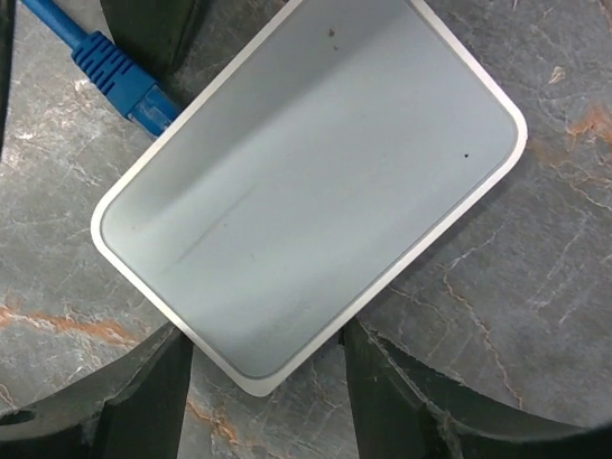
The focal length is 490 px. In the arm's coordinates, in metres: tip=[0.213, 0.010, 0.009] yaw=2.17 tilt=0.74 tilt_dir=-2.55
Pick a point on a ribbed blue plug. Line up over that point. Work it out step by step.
Ribbed blue plug: at (124, 83)
Where the gripper would land: (267, 324)
Offset right in the image ~ -0.040 m
Offset up in the image ~ 0.071 m
Image right, in the arm's axes = (cos(yaw), sin(yaw)) = (cos(2.17), sin(2.17)) = (-0.564, 0.826)
Image up, in the arm's axes = (-sin(yaw), cos(yaw)) = (-0.826, -0.564)
Move = offset right * image right + offset up * image up = -0.040 * (-0.564, 0.826) + 0.071 * (-0.826, -0.564) = (-0.036, -0.073) m
New position = tip + move = (0.213, 0.010) + (-0.036, -0.073) = (0.177, -0.063) m
Length of the move = sqrt((-0.036)**2 + (-0.073)**2) = 0.081 m
Lined up before the move (within 0.02 m)? 0.081 >= 0.02, so no
